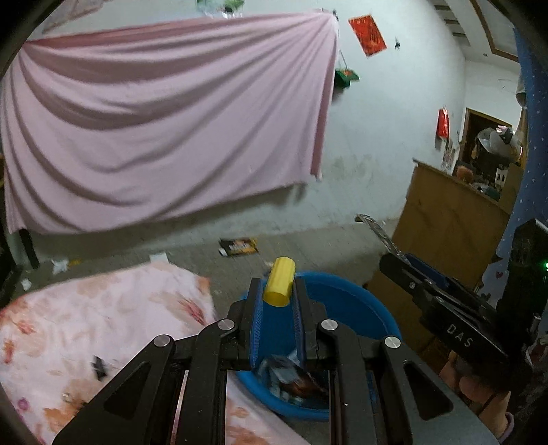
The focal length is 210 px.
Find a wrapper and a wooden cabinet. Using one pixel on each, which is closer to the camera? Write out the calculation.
Wrapper: at (239, 246), depth ≈ 119.1 cm
Wooden cabinet: at (445, 226), depth ≈ 51.5 cm
Comparison: 51.5 < 119.1
Closer to the camera: wooden cabinet
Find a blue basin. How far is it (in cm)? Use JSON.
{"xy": [356, 308], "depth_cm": 34.7}
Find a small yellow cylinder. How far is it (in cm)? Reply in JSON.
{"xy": [281, 282], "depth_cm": 11.8}
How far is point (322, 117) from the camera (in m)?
0.994
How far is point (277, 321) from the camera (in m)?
0.382
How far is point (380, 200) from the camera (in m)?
1.749
